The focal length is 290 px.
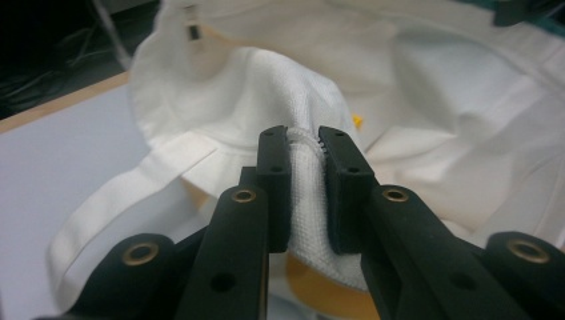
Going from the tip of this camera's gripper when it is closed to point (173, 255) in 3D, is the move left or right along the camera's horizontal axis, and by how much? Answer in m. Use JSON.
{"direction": "left", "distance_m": 0.028}

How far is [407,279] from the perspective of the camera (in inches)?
2.24

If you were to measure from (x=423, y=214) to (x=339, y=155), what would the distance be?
0.029 m

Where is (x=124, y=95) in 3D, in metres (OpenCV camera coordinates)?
(-0.213, -0.088, 0.388)

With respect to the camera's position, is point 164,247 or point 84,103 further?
point 84,103

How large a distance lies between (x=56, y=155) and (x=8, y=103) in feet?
5.228

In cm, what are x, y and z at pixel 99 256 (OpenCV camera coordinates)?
(-16.0, 8.4, 25.0)

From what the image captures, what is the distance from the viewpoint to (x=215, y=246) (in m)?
0.060

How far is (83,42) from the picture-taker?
169.5cm

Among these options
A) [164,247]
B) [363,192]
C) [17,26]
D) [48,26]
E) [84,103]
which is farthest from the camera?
[48,26]

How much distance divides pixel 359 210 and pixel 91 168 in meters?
0.323

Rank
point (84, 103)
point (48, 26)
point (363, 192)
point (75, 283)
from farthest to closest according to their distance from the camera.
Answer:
point (48, 26), point (84, 103), point (75, 283), point (363, 192)

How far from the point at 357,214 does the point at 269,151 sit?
0.033 metres

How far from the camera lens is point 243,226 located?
0.065 meters

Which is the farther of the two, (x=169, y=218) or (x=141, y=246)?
(x=169, y=218)

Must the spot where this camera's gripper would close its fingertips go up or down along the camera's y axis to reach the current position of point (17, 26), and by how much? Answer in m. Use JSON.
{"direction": "up", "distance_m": 0.616}

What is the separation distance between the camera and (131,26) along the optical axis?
1.810m

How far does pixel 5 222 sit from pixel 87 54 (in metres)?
1.731

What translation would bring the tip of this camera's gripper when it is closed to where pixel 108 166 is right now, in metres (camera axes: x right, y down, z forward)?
(-0.194, 0.011, 0.206)

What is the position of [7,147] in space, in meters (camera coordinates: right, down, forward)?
(-0.317, -0.015, 0.330)

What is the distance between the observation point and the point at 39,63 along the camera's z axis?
1.474 metres

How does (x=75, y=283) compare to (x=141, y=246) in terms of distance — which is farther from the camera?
(x=75, y=283)

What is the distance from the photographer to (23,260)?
0.815 feet

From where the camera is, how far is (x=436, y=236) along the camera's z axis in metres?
0.061

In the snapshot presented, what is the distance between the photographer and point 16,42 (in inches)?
54.54

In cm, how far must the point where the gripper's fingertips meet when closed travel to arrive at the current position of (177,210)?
20.7

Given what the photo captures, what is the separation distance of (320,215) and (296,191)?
11mm
